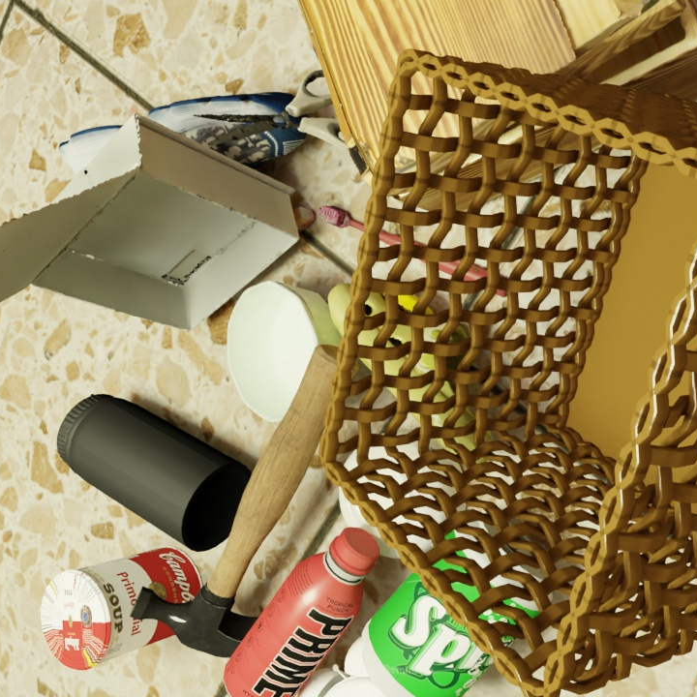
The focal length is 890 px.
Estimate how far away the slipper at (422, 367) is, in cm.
67.9
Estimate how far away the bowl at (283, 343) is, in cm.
75.0
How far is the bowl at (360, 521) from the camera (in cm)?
71.4
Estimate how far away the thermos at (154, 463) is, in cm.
83.0
